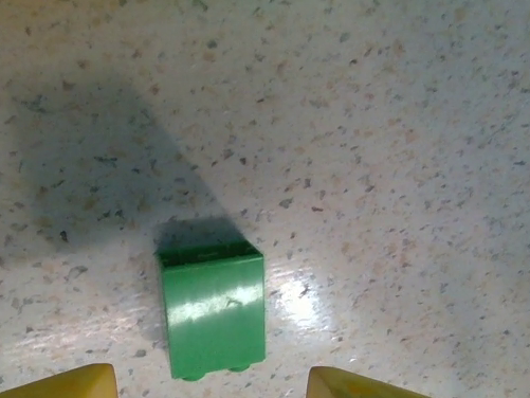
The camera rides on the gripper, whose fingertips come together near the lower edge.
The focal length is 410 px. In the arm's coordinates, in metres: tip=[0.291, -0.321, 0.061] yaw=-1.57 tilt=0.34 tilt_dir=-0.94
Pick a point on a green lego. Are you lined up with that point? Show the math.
Green lego: at (214, 311)
Going straight down, the gripper lands at: (181, 321)
Gap right in the picture ~ 0.010 m
Gap up in the picture ~ 0.003 m
Picture right, in the arm's axes = (cos(yaw), sin(yaw)) = (cos(-1.57), sin(-1.57)) = (0.001, -1.000)
Picture up, in the arm's axes = (-sin(yaw), cos(yaw)) = (1.000, 0.001)
Move = gap right * picture right + gap up * picture up = 0.010 * (0.001, -1.000) + 0.003 * (1.000, 0.001) = (0.003, -0.010) m
New position = tip + move = (0.291, -0.321) + (0.003, -0.010) = (0.294, -0.331) m
Distance to move = sqrt(0.003**2 + (-0.010)**2) = 0.010 m
Lined up (within 0.02 m)? 0.010 < 0.02, so yes
